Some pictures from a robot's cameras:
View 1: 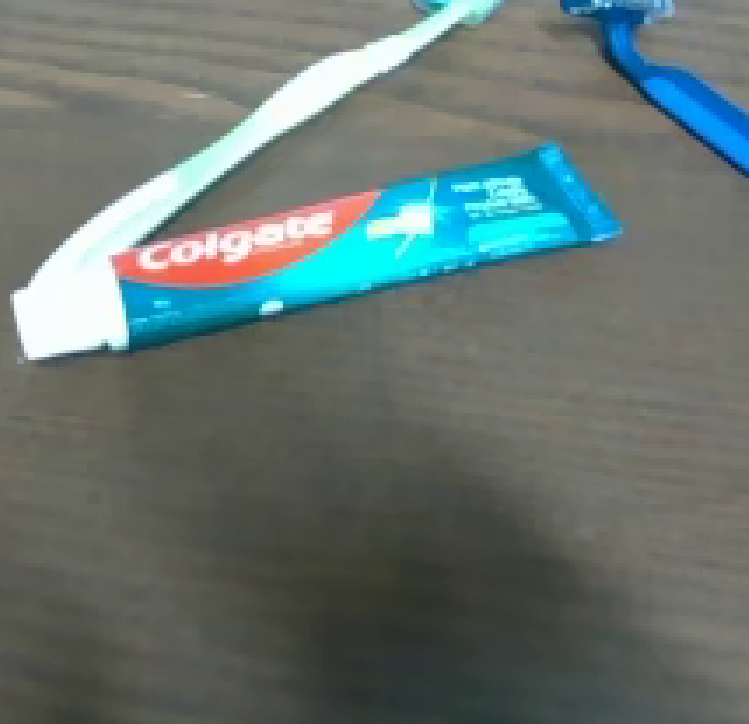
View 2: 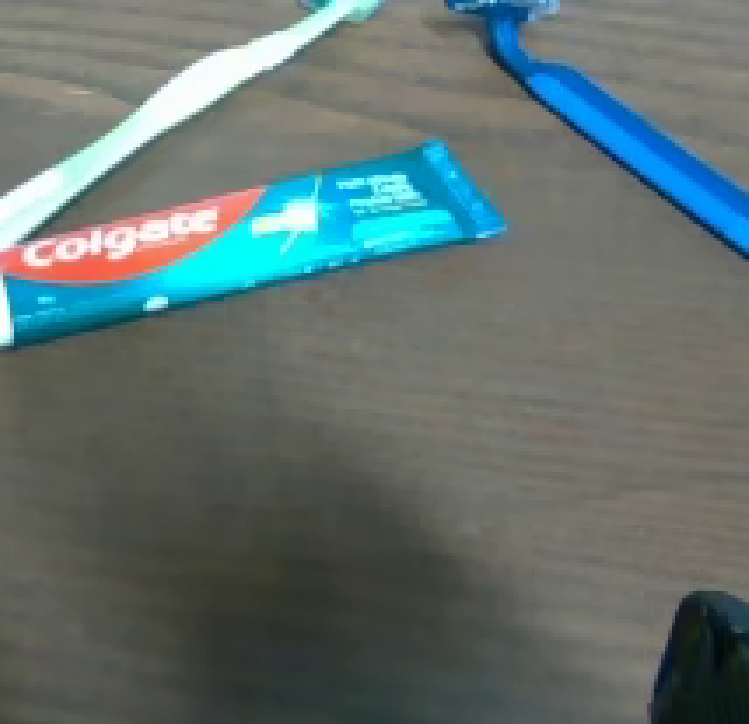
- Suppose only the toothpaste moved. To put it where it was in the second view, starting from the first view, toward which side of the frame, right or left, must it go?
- left
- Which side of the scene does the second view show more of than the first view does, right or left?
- right
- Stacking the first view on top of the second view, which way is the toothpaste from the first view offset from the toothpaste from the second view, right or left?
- right
